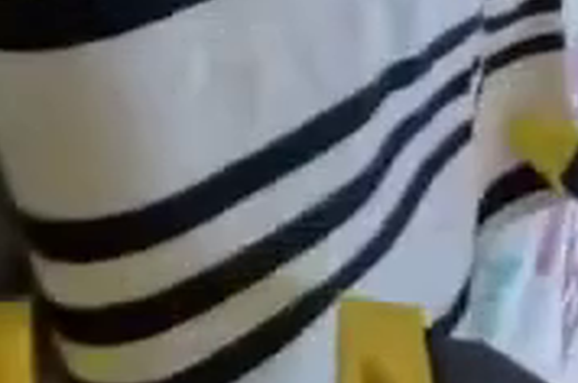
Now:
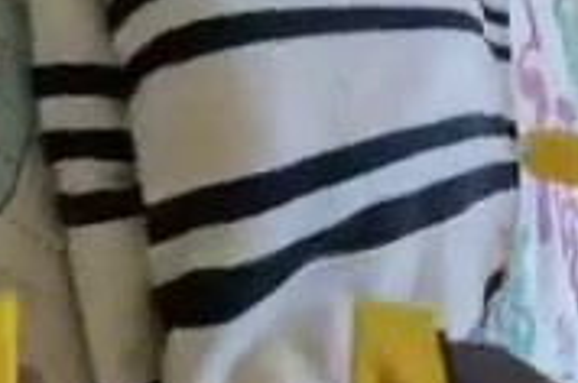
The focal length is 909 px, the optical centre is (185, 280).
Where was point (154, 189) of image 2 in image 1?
moved
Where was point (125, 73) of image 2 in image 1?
moved
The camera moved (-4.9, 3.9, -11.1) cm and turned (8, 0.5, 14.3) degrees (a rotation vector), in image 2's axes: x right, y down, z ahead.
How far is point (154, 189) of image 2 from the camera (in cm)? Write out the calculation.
In image 1: it moved, so can't triangulate
Depth by eye ≈ 19.7 cm
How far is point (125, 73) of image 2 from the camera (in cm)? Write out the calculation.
In image 1: it moved, so can't triangulate
Depth by eye ≈ 20.2 cm
